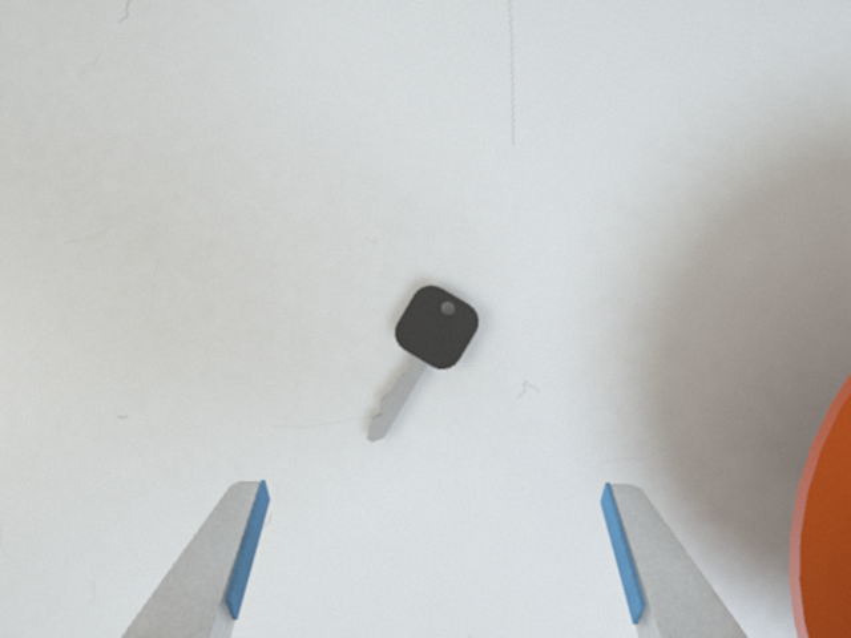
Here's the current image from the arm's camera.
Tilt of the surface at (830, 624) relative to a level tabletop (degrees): 45°
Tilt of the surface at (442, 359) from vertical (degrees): 90°
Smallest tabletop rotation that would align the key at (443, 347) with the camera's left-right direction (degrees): 60°
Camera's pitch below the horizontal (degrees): 84°
